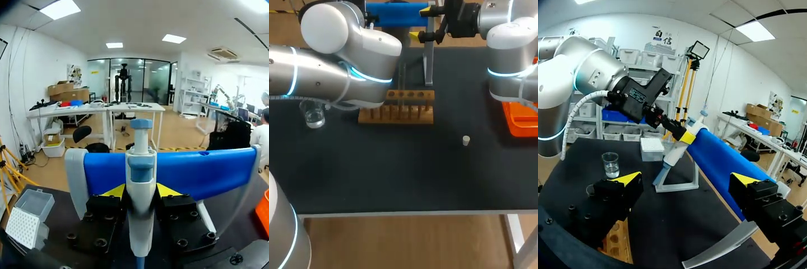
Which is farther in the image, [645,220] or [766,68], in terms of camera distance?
[766,68]

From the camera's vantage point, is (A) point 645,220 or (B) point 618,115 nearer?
(A) point 645,220

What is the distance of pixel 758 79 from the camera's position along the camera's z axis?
2.634m

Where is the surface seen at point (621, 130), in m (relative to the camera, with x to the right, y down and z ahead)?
(-0.904, -0.068, 2.056)

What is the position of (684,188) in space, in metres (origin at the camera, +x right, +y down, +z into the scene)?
(0.039, 0.201, 0.424)

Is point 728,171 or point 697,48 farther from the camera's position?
point 697,48

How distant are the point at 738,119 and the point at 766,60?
2.317m

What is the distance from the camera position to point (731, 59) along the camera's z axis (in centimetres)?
226.9

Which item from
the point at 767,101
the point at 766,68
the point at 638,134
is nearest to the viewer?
the point at 638,134

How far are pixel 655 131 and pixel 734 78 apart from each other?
7.350ft

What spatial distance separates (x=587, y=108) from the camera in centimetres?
154.6

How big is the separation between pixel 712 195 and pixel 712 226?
0.141 metres

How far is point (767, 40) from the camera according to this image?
4.313ft

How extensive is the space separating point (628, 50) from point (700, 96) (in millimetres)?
1682

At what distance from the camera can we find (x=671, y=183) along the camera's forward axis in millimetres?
453

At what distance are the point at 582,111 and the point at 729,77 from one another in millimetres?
3062

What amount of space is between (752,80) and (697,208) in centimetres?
353.0

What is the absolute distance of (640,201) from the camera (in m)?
0.347

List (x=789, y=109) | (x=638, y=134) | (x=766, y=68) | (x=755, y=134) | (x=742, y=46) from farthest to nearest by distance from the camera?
(x=789, y=109) > (x=766, y=68) > (x=742, y=46) > (x=638, y=134) > (x=755, y=134)

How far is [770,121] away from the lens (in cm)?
217.8

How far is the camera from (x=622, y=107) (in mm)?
204

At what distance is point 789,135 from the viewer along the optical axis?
11.322 feet

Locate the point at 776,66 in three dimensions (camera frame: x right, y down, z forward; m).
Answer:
(2.972, -2.011, 2.178)
